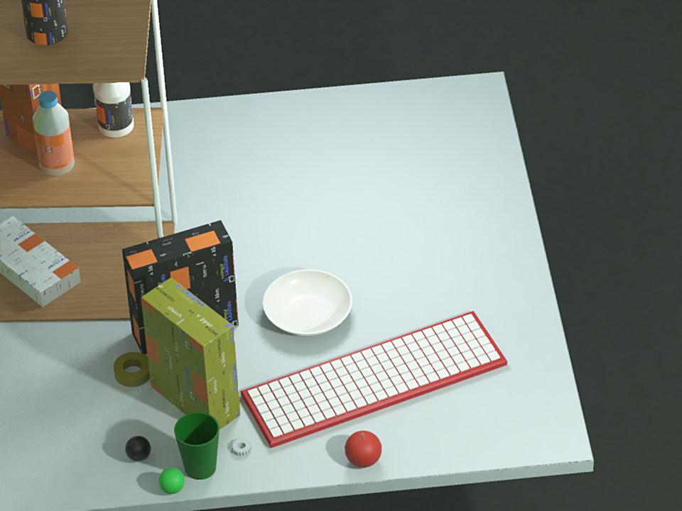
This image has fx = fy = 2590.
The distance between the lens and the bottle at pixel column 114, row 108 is 14.2 ft.
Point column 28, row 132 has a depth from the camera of 14.2 ft.
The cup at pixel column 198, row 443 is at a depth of 13.9 ft.
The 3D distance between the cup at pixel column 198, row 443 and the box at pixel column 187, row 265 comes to 1.0 ft.
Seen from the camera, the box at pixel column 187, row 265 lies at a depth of 14.1 ft.
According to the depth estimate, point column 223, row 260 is 14.2 ft from the camera.
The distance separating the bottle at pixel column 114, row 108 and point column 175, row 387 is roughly 1.6 ft.
